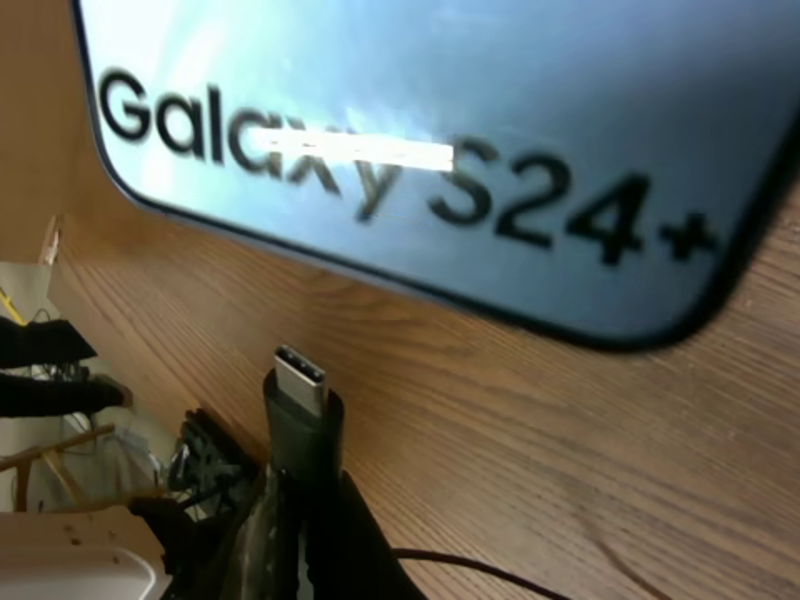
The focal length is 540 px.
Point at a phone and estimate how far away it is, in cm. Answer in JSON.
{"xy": [522, 159], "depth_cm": 4.7}
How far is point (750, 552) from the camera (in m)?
0.275
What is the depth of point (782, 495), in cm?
26.7
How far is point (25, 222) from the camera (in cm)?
76.2
